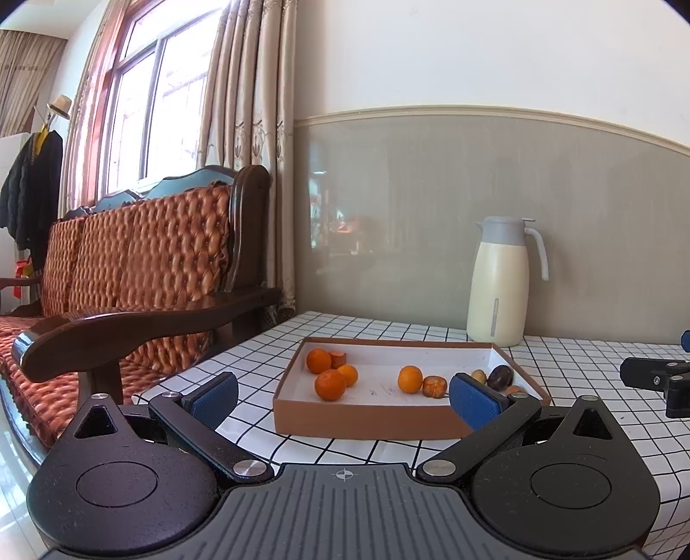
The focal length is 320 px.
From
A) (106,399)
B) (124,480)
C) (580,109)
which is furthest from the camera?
(580,109)

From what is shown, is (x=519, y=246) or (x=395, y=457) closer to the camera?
(x=395, y=457)

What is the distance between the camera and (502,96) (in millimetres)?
658

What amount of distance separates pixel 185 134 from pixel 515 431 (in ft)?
5.087

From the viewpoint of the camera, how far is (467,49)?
65.9 cm

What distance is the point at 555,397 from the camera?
1.341 ft

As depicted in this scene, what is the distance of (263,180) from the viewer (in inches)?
32.75

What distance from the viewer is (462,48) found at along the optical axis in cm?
66.4

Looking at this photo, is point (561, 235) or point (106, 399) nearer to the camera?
point (106, 399)

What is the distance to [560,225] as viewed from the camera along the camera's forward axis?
2.163 feet

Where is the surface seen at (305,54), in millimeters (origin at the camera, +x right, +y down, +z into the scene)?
(-126, -795, 832)

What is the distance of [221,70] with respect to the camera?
2.642 ft

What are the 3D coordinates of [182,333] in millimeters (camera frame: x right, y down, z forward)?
(-305, 67, 551)

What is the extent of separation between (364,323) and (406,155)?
452 mm

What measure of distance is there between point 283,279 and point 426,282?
0.398 m

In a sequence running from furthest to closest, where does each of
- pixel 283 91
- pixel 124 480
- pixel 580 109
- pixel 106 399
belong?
pixel 283 91 → pixel 580 109 → pixel 106 399 → pixel 124 480

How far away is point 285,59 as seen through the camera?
2.532ft

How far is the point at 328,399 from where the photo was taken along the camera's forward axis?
419 mm

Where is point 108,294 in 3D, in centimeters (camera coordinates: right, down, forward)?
(-86.2, -1.1, 95.1)

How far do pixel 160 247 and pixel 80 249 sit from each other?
720mm

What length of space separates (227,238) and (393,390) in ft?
1.878

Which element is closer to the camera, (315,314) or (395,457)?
(395,457)

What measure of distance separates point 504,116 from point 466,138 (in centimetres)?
12.7
